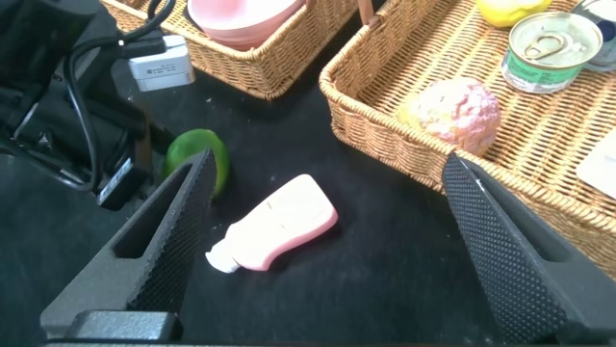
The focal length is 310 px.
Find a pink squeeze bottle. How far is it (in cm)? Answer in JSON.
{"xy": [279, 224], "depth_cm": 26.3}
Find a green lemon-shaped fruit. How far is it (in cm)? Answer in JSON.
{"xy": [196, 141], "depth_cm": 29.6}
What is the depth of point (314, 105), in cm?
35.3
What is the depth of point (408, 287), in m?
0.24
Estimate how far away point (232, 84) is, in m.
0.40
